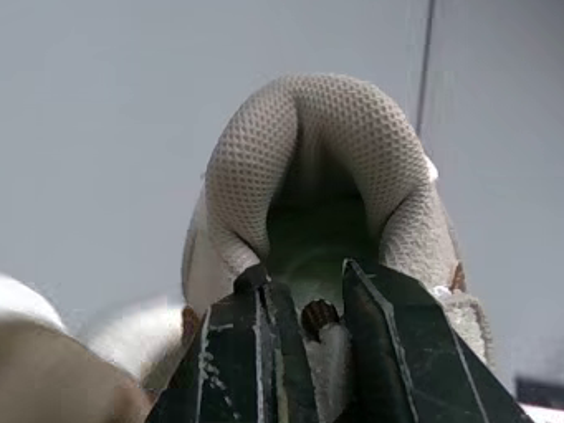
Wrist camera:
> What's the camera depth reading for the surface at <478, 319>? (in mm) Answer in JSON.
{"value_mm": 102}
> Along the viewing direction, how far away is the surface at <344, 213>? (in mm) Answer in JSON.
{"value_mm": 111}
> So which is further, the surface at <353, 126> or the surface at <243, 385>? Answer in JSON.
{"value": "surface at <353, 126>"}
